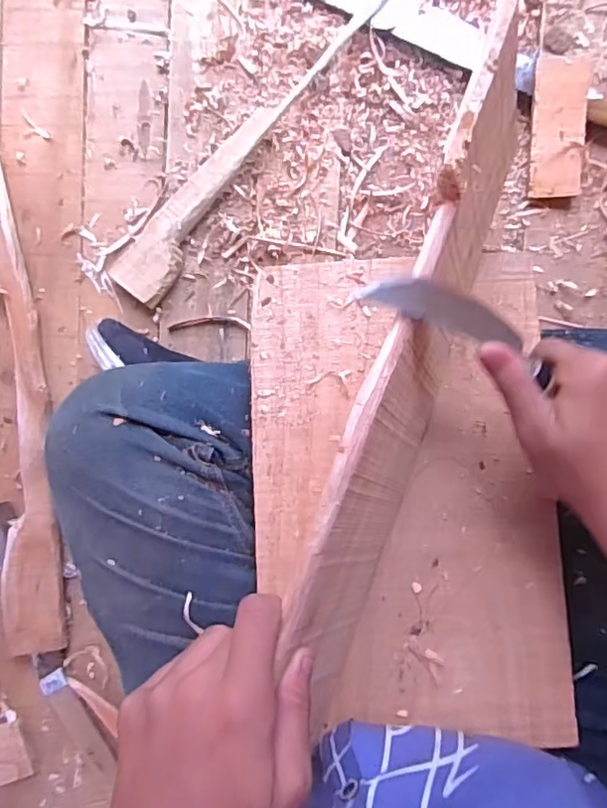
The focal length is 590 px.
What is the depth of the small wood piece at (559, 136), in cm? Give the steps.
Opposite edges: (566, 56), (550, 201)
Actual span ≈ 13.6 cm
Span in the image = sqrt((566 - 550)^2 + (201 - 56)^2) = 146 px
Depth = focal length * actual span / span in the image = 590 * 13.6 / 146 = 55.0 cm
